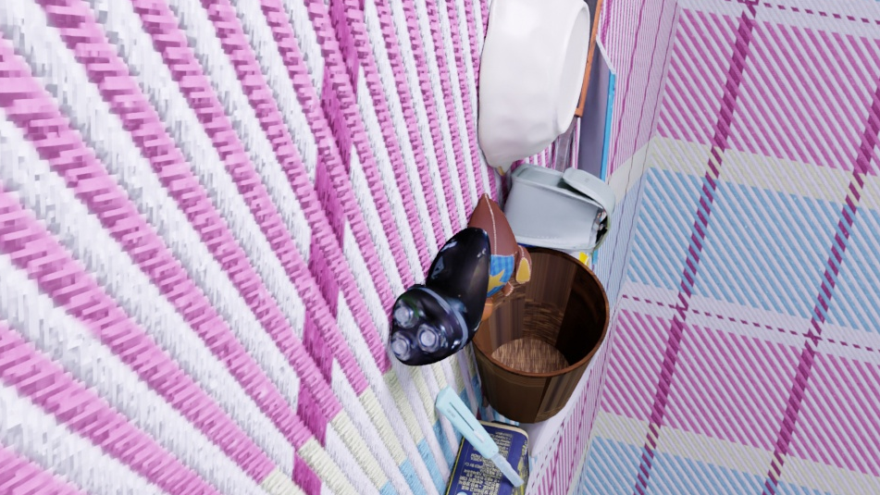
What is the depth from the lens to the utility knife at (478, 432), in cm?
80.2
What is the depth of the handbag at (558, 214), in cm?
83.1
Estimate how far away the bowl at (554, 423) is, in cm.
99.4
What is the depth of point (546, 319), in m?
0.777
